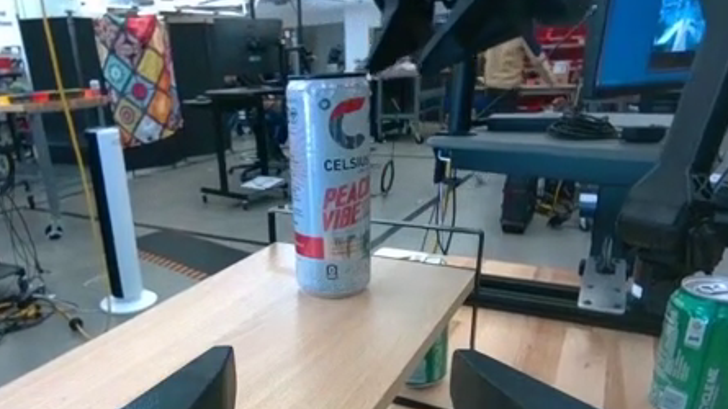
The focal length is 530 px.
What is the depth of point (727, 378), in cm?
42.4
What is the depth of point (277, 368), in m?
0.309
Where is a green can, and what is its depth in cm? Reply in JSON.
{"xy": [714, 323], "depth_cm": 41.3}
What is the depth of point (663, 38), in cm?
87.1
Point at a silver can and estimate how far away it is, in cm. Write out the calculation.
Pixel: (329, 123)
Edge pixels: (327, 76), (331, 297)
Size in pixels = sqrt((331 - 327)**2 + (297 - 76)**2) = 221 px
Real size ~ 15.2 cm
Distance = focal length * real size / size in pixels = 530 * 15.2 / 221 = 36.5 cm
